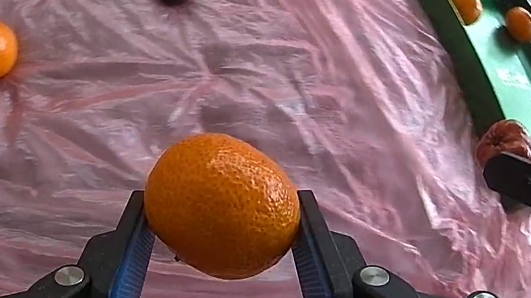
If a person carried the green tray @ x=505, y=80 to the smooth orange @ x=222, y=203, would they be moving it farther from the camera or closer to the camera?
closer
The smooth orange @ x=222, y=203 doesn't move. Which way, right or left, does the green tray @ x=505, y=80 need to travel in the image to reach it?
left
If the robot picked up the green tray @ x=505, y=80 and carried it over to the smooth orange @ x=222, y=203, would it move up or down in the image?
down
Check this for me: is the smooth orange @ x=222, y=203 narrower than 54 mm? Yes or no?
yes
